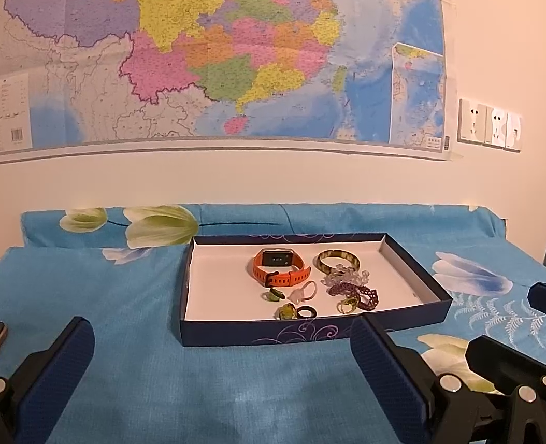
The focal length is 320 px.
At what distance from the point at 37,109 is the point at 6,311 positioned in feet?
1.139

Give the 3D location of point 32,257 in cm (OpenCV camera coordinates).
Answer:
(-36.3, 5.5, 38.4)

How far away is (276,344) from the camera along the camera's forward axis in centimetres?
29.2

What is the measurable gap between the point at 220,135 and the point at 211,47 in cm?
14.4

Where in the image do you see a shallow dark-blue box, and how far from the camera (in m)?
(315, 333), 0.294 m

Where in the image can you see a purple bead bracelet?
(357, 295)

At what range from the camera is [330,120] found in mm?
516

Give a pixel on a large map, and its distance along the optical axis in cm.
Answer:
[209, 23], 42.0 cm

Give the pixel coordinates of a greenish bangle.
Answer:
[339, 262]

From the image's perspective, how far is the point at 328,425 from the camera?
20.8 centimetres

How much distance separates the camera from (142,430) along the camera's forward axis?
0.600 ft

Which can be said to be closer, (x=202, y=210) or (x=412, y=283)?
(x=412, y=283)

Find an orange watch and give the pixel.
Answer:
(279,267)

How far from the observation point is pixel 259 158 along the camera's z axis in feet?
1.695

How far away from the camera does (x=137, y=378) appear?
0.754 ft

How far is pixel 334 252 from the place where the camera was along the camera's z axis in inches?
18.28

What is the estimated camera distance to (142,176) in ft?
1.600

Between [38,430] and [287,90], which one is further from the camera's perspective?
[287,90]

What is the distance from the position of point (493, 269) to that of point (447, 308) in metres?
0.214

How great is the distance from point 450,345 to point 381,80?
43.5cm

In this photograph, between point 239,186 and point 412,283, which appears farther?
point 239,186

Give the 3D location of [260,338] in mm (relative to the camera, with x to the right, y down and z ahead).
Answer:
(-9, 109, 285)
